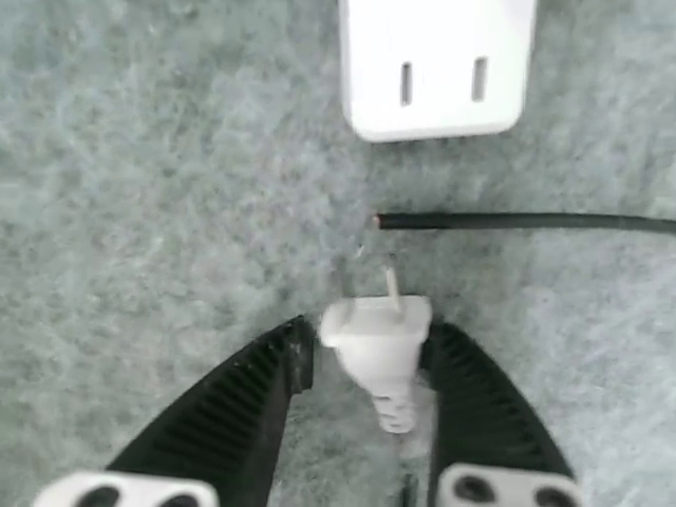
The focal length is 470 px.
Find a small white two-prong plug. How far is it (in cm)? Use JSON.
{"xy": [377, 340], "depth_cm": 10.9}
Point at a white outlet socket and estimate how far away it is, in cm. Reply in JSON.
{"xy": [433, 66], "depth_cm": 7.7}
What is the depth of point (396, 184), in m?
0.106
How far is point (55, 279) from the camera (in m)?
0.106
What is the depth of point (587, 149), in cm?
10.7
